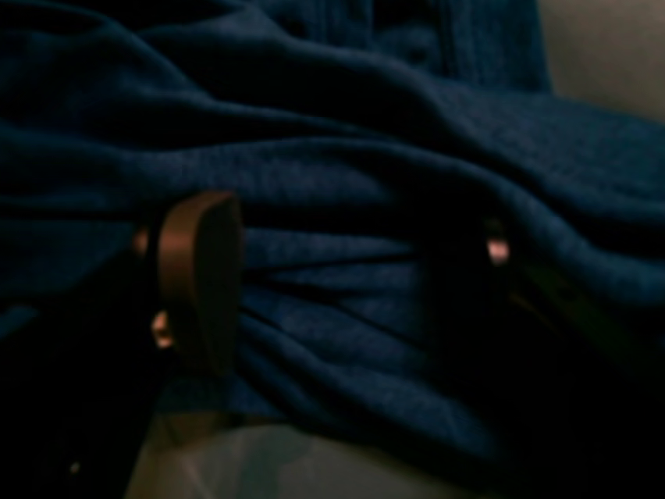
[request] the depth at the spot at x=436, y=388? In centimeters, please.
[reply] 10.2 cm
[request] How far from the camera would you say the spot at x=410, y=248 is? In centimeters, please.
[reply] 10.4 cm
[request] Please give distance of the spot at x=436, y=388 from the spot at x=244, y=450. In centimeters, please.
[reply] 7.4 cm
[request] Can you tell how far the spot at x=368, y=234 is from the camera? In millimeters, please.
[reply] 106 mm
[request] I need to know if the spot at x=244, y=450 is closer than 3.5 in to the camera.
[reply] no
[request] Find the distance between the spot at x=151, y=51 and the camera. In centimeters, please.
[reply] 10.5 cm
